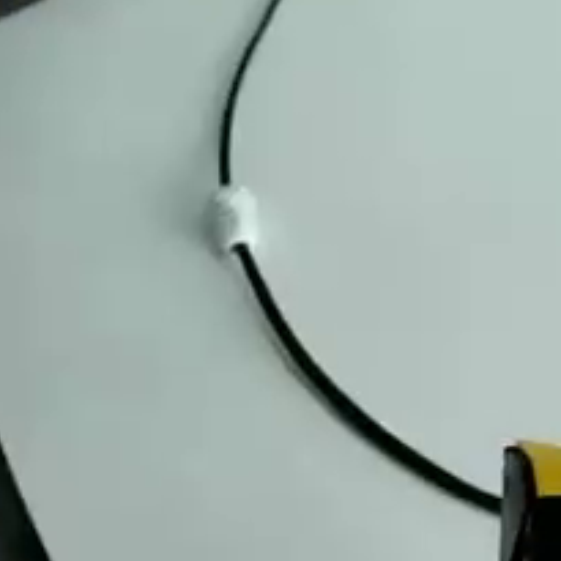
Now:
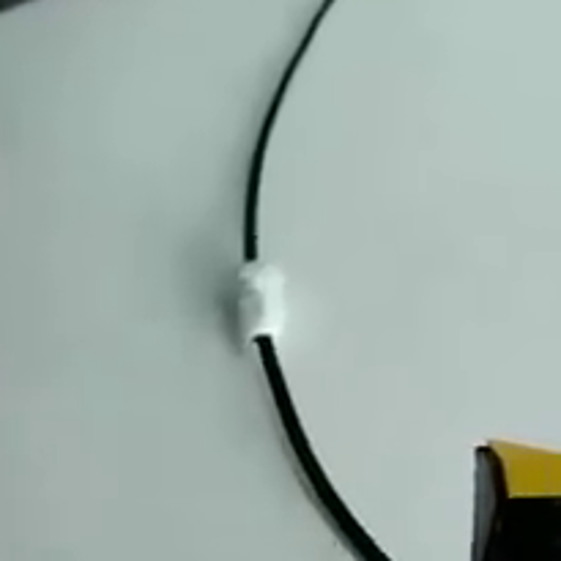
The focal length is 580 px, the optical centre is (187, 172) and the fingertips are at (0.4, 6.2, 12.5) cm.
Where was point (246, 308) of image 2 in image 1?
[223, 223]
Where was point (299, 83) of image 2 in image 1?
[263, 52]
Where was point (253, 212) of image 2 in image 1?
[226, 152]
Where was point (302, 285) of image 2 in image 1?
[276, 211]
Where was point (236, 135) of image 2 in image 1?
[208, 97]
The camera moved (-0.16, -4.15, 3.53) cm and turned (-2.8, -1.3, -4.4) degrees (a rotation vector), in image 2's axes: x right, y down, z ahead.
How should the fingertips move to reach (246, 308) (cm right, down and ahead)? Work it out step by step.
Match in image 1: (223, 223)
Lens distortion: small
Without the rotation = (223, 223) rotated by (2.8, 1.3, 4.4) degrees = (233, 198)
Disparity in y = 198 − 308 = -110 px
Pixels from centre = 198 − 172 = 26 px
Depth = (focal length × move down − pixels from centre × move ahead) ÷ disparity = (580 × (-4.15) − 26 × 3.53) ÷ (-110) = (-2407 − 91.78) ÷ (-110) = -2498.78 ÷ (-110) = 22.7 cm
Right of the camera = (x − centre x) × depth ÷ focal length = (246 − 187) × 22.7 ÷ 580 = 2.3 cm
Down from the camera = (y − centre y) × depth ÷ focal length = (308 − 172) × 22.7 ÷ 580 = 5.3 cm
From the fingertips = (right, down, depth) − fingertips = (2.3, 5.3, 22.7) − (0.4, 6.2, 12.5) = (1.9, -0.9, 10.2) cm
Would the fingertips close on that exact spot? no
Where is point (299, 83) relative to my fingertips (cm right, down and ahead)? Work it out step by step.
Match in image 1: (263, 52)
Lens distortion: small
Without the rotation = (263, 52) rotated by (2.8, 1.3, 4.4) degrees = (288, 28)
Disparity in y = 28 − 83 = -55 px
Pixels from centre = 28 − 172 = -144 px
Depth = (focal length × move down − pixels from centre × move ahead) ÷ disparity = (580 × (-4.15) − (-144) × 3.53) ÷ (-55) = (-2407 − (-508.32)) ÷ (-55) = -1898.68 ÷ (-55) = 34.5 cm
Right of the camera ≈ 6.8 cm
Down from the camera ≈ -5.4 cm
From the fingertips = (right, down, depth) − fingertips = (6.8, -5.4, 34.5) − (0.4, 6.2, 12.5) = (6.4, -11.6, 22.0) cm
Would the fingertips close on that exact spot? no
